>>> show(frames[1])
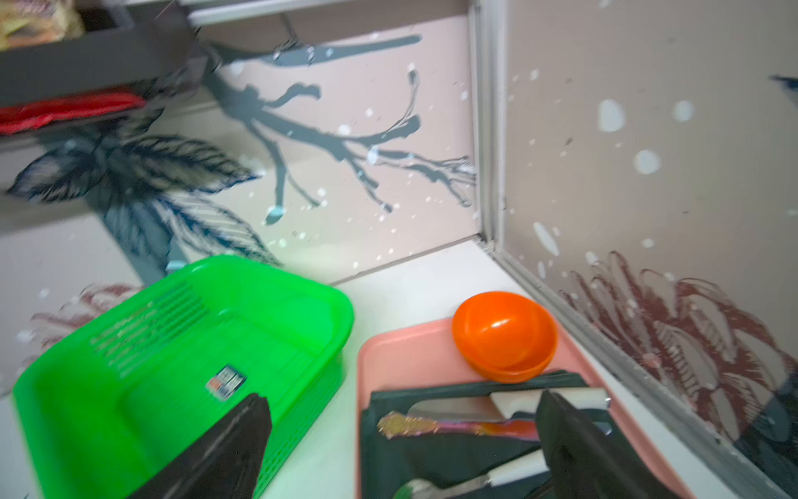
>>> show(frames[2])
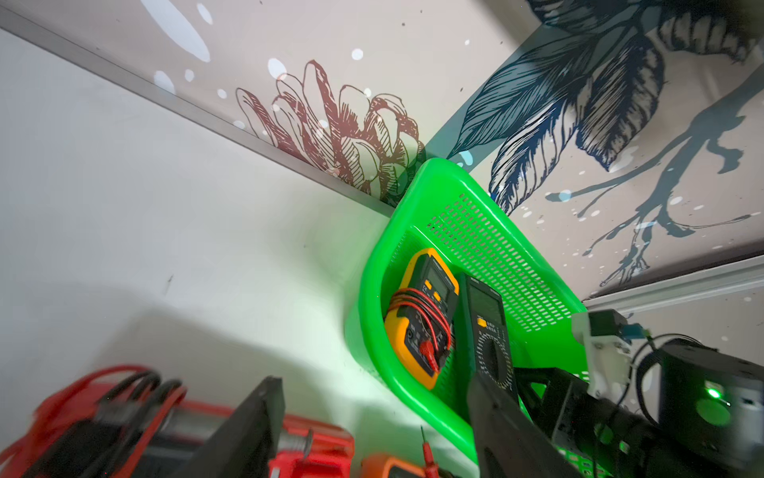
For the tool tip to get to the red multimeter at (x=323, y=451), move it 3 centimetres left, 10 centimetres down and 3 centimetres forward.
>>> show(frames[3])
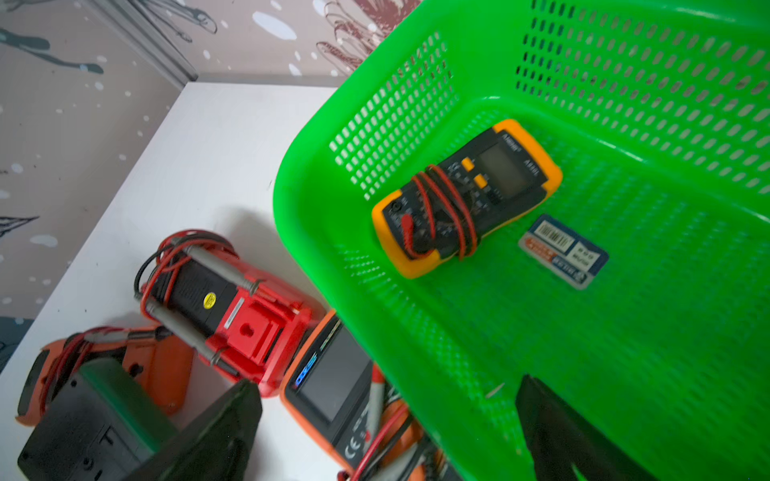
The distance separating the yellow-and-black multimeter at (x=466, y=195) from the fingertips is 15 centimetres.
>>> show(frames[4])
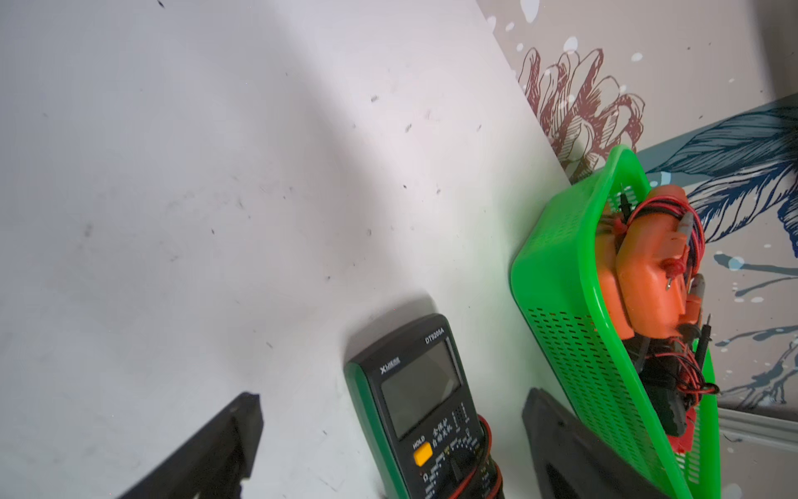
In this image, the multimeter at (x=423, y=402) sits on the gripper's right.
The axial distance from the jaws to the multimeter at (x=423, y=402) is 6 centimetres.
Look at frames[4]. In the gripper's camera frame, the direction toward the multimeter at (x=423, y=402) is down.
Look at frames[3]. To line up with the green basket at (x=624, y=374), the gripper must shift right.
